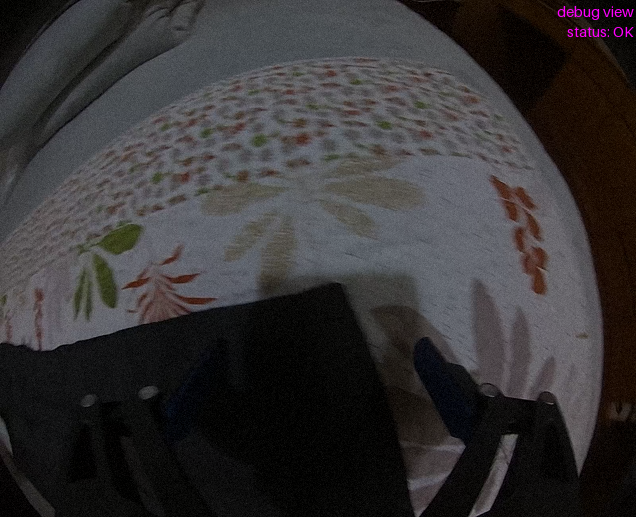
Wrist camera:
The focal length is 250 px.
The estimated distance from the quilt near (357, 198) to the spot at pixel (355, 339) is 3.4 inches.
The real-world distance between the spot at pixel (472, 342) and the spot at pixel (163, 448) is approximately 6.3 inches.
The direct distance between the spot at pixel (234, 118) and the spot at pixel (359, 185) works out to 5.3 inches.
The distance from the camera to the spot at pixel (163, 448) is 1.7 inches.
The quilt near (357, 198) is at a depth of 5.9 inches.
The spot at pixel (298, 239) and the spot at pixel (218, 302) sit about 2.5 inches from each other.
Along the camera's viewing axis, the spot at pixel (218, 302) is 5.6 inches out.
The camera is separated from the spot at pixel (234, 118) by 7.1 inches.
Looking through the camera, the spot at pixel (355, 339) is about 5.0 inches away.
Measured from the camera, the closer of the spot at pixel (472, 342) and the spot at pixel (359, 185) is the spot at pixel (472, 342).
